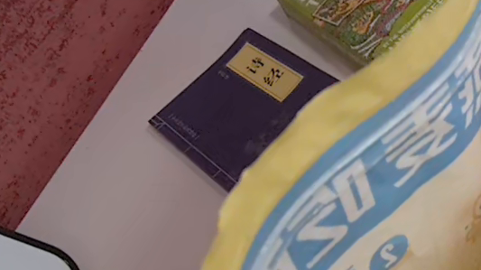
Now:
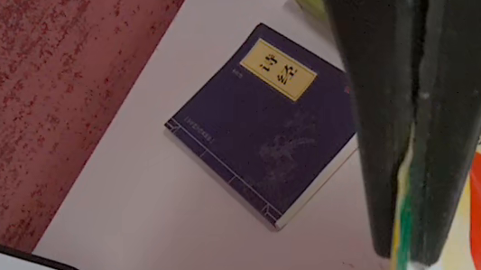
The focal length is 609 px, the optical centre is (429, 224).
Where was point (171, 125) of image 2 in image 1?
[155, 122]
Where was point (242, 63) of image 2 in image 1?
[228, 65]
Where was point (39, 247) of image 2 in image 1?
[20, 230]
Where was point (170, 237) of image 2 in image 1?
[151, 228]
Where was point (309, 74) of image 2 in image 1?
[296, 76]
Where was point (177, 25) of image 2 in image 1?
[162, 29]
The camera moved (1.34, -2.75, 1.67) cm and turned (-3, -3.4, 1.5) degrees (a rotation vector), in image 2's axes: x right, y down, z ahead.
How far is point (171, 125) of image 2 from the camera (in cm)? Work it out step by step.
In image 1: (155, 122)
Lens distortion: small, but non-square pixels can throw off triangulation
Depth by eye ≈ 56.0 cm
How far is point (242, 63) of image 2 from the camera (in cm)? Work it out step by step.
In image 1: (228, 65)
Lens distortion: small, but non-square pixels can throw off triangulation
Depth by eye ≈ 57.2 cm
